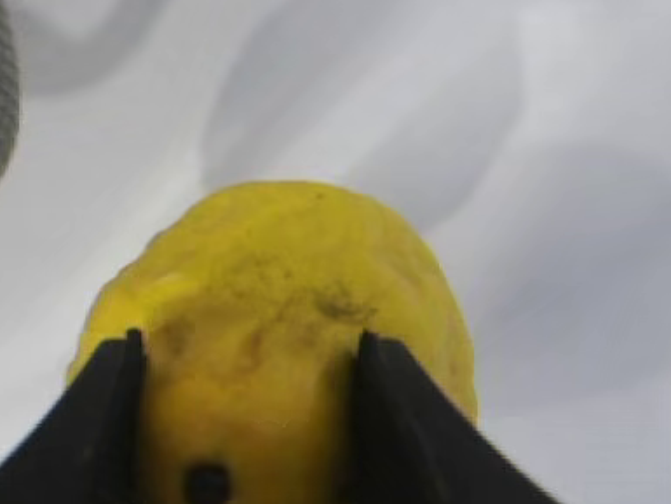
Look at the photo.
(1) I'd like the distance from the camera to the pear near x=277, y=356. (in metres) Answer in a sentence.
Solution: The pear near x=277, y=356 lies at roughly 0.107 metres from the camera.
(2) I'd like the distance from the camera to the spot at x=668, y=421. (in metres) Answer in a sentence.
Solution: The spot at x=668, y=421 lies at roughly 0.252 metres from the camera.
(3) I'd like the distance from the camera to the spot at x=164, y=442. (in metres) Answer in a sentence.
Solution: The spot at x=164, y=442 lies at roughly 0.102 metres from the camera.
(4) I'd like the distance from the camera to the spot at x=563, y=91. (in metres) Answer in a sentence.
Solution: The spot at x=563, y=91 lies at roughly 0.233 metres from the camera.
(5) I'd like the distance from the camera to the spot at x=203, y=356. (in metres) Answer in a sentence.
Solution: The spot at x=203, y=356 lies at roughly 0.106 metres from the camera.
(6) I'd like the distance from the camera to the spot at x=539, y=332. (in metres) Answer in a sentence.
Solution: The spot at x=539, y=332 lies at roughly 0.242 metres from the camera.
